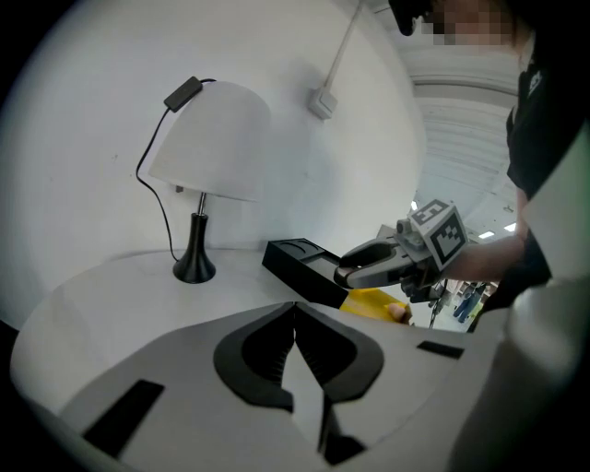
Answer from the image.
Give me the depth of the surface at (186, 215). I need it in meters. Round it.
0.33 m.
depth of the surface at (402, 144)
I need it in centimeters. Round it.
86 cm.
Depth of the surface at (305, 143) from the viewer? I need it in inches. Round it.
17 in.
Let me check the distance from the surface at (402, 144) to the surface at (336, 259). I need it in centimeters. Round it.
120 cm.
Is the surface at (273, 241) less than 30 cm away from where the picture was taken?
No.
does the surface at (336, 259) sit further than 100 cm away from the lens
No.
